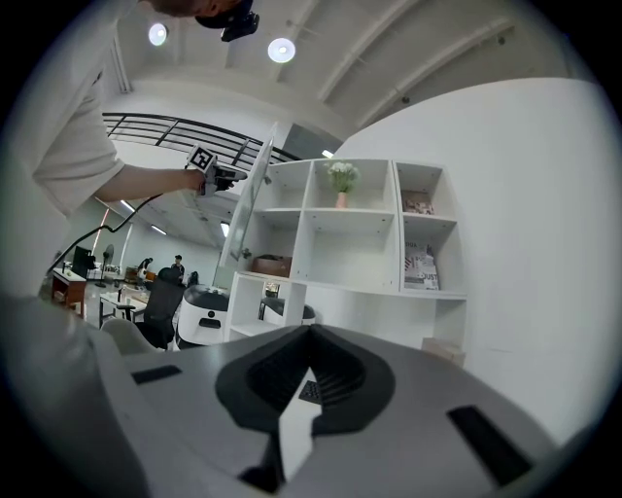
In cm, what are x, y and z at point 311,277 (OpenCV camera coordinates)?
(-0.4, 15.2, 78.3)

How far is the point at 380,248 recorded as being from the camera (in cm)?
72.8

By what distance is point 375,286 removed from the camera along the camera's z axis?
2.259ft

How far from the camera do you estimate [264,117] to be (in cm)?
259.8

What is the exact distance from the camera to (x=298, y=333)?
0.316 ft

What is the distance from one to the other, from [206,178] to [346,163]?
0.592 m

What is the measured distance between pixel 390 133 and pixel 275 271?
5.804ft

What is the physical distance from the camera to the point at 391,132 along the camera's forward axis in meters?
1.204

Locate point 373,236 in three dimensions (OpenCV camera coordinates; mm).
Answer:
(331, -69, 752)

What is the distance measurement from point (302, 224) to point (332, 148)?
406.4 cm

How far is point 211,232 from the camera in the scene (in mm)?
3975

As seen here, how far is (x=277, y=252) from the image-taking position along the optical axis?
2.700ft

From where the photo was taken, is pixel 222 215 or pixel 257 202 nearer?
pixel 257 202

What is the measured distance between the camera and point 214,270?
18.628ft

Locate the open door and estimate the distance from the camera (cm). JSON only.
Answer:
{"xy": [246, 209], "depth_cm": 44.9}

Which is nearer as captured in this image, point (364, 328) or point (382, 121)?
point (364, 328)

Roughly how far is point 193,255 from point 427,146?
7385mm

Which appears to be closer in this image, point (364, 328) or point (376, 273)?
point (376, 273)
